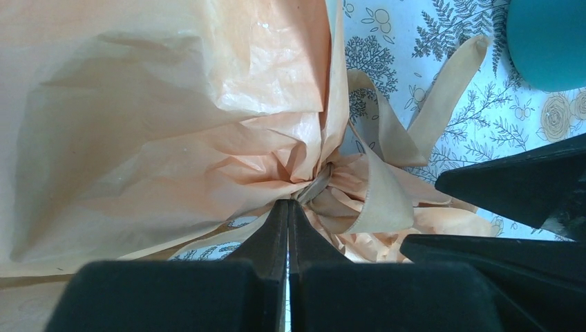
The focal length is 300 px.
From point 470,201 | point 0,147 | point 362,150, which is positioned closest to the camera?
point 0,147

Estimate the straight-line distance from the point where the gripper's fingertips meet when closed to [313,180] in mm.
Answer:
19

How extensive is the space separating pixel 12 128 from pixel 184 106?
0.07 metres

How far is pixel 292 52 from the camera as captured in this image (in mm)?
144

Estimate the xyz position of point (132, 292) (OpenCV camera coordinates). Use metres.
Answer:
(-0.017, 0.013, 0.031)

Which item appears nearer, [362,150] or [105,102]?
[105,102]

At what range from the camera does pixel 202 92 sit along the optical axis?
0.501 ft

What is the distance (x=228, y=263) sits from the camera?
3.4 cm

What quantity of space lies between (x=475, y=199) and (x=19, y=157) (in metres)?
0.23

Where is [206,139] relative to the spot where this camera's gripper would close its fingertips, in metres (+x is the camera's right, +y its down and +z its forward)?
(-0.044, -0.034, 0.006)

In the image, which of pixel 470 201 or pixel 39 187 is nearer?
pixel 39 187

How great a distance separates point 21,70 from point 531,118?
350mm

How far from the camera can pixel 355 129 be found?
0.19 meters

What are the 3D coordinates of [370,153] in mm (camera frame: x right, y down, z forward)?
(41, -9, 159)

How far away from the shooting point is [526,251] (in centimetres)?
10.2

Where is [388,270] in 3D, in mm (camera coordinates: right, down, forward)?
(10, 11, 33)

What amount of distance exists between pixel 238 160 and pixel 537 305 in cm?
13.5

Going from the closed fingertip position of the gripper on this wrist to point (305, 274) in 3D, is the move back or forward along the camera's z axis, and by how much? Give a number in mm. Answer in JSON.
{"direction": "back", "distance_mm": 110}

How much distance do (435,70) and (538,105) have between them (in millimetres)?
117

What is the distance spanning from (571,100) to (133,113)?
1.173 ft

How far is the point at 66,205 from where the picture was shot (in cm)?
14.6

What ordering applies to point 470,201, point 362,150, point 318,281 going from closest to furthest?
point 318,281
point 470,201
point 362,150

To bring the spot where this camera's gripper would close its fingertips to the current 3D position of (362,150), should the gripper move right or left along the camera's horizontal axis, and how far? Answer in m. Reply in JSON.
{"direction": "right", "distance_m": 0.048}

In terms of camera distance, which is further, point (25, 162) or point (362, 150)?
point (362, 150)

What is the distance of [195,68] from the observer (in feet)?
0.50

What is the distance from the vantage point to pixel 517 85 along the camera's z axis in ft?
0.80

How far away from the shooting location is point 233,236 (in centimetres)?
17.0
